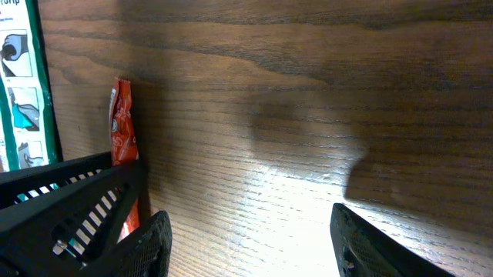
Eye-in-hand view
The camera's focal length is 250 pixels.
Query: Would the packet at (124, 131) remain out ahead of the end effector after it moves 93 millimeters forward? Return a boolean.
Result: false
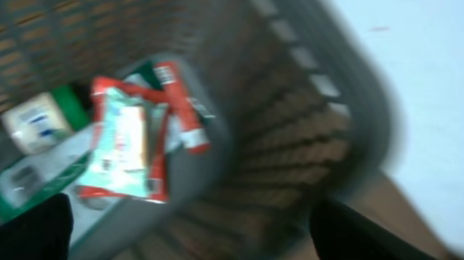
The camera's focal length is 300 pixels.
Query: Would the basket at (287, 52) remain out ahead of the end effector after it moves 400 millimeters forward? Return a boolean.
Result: false
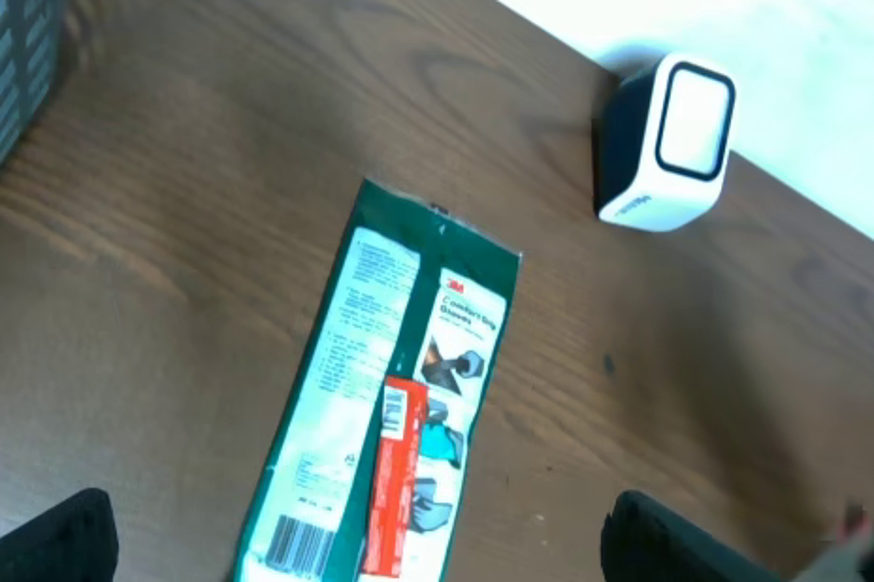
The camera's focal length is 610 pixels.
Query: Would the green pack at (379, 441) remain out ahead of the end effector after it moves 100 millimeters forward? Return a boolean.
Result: true
